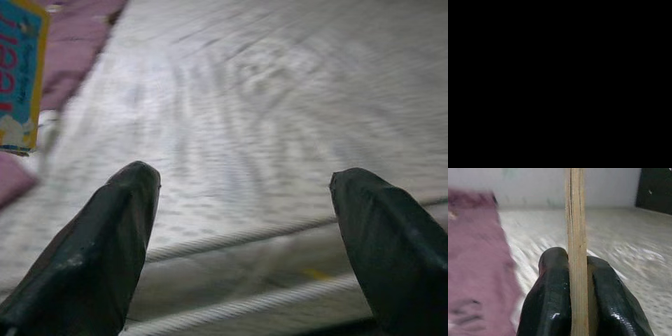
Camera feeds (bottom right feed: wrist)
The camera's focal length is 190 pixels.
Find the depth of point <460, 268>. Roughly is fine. It's about 46 centimetres away.
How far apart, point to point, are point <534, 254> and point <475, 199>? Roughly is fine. About 74 centimetres apart.
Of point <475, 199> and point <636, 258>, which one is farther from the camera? Point <475, 199>, it's more distant.
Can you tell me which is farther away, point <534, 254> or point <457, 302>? Point <534, 254> sits farther back.
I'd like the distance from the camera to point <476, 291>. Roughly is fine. Its depth is about 37 centimetres.
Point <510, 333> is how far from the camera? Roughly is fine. 27 centimetres.
